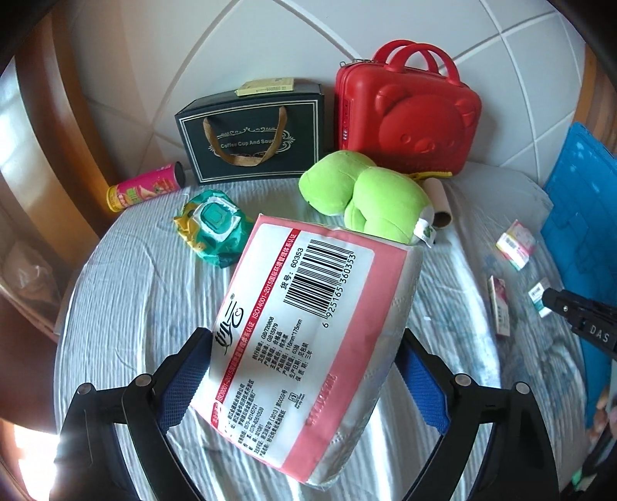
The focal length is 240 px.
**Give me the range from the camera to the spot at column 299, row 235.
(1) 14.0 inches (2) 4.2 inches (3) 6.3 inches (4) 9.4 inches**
(2)

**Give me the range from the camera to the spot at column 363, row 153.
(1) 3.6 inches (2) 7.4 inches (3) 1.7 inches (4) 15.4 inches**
(4)

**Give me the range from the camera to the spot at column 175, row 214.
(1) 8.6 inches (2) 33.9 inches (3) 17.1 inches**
(3)

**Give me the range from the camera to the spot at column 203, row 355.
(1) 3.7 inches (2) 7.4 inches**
(1)

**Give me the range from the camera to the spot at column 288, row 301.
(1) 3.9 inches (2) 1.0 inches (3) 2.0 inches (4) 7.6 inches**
(1)

